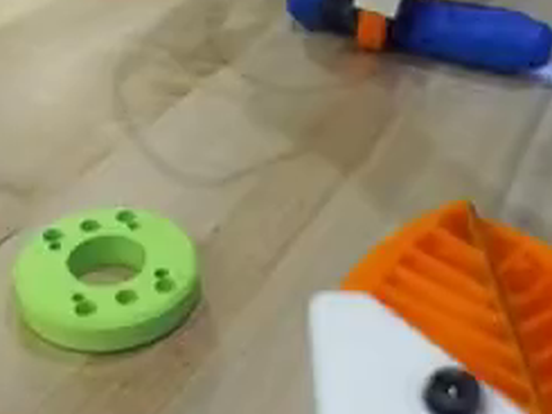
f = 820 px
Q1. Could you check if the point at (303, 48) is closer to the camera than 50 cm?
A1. No.

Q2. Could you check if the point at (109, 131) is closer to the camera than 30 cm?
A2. No.

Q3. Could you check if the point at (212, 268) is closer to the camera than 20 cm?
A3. No.

